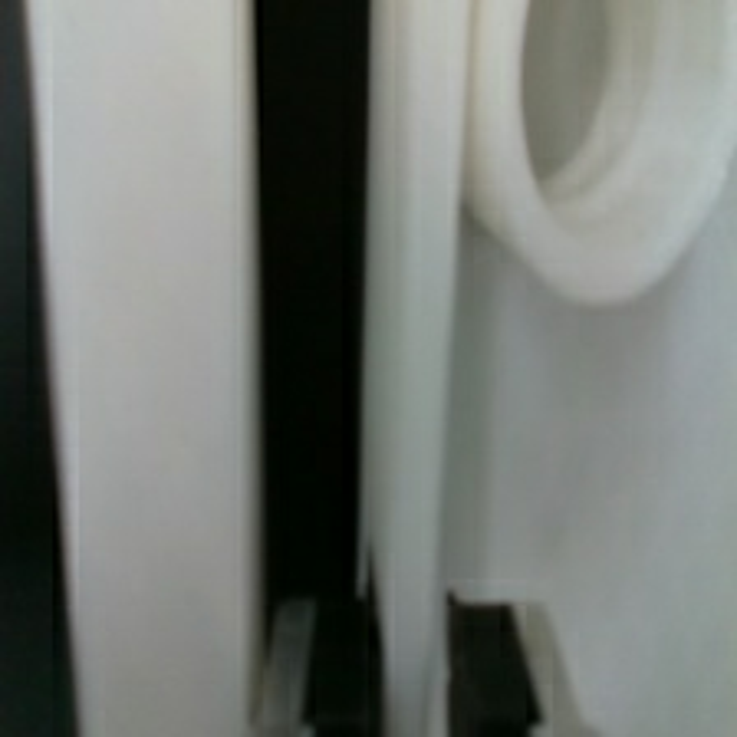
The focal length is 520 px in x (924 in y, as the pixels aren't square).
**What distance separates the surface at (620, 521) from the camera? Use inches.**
3.9 inches

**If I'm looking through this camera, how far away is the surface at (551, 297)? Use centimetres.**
8.1 centimetres

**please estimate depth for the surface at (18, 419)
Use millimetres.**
83 millimetres

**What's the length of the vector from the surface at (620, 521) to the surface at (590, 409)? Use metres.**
0.013 metres

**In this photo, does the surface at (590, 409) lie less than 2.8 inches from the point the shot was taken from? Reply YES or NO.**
NO

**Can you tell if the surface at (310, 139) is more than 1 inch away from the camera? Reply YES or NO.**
YES

